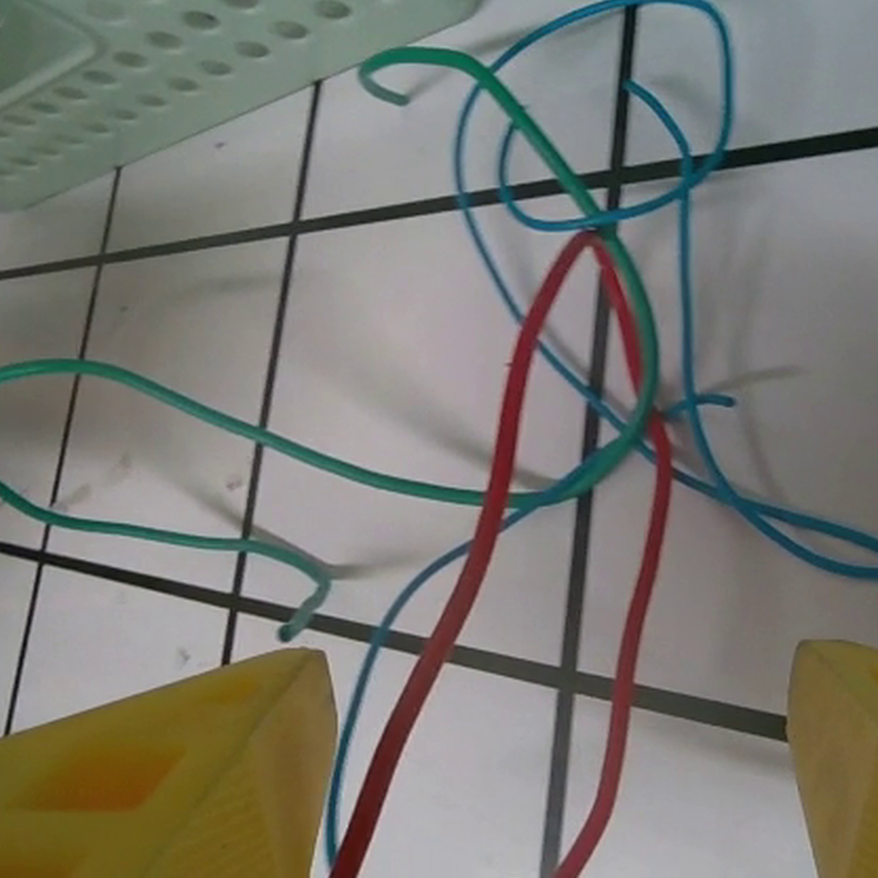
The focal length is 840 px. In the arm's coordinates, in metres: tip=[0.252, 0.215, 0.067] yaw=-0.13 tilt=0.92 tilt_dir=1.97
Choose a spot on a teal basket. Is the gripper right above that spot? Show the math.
Teal basket: at (70, 17)
Where the gripper would land: (747, 666)
Offset right in the picture ≈ -0.126 m
Offset up in the picture ≈ 0.146 m
Picture right, in the arm's axes = (cos(yaw), sin(yaw)) = (cos(-0.13), sin(-0.13)) = (0.992, -0.130)
Picture up, in the arm's axes = (-sin(yaw), cos(yaw)) = (0.130, 0.992)
Move = offset right × picture right + offset up × picture up = -0.126 × (0.992, -0.130) + 0.146 × (0.130, 0.992) = (-0.106, 0.161) m
Goal = tip + move = (0.252, 0.215) + (-0.106, 0.161) = (0.146, 0.376) m
Distance to move = √((-0.106)² + 0.161²) = 0.193 m
Lined up (within 0.02 m)? 0.193 ≥ 0.02, so no
